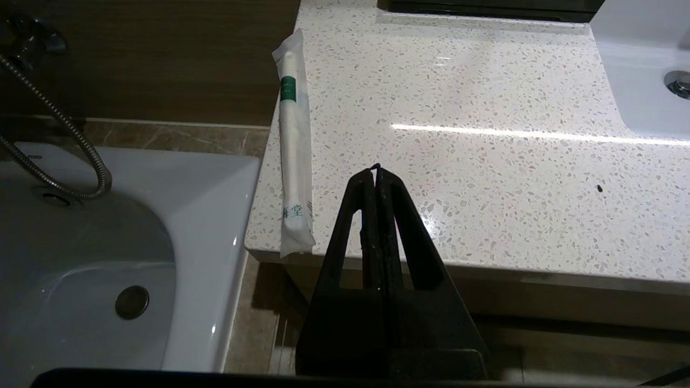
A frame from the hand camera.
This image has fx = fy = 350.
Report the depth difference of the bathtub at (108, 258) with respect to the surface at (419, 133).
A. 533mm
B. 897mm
A.

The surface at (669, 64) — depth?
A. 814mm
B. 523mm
B.

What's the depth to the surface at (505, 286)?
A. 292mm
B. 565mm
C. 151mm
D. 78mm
A.

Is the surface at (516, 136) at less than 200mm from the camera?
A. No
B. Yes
A.

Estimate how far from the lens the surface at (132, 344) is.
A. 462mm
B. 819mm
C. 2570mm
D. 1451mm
B.

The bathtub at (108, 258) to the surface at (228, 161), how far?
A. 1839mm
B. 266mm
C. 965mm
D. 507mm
D.

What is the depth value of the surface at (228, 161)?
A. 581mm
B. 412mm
A.

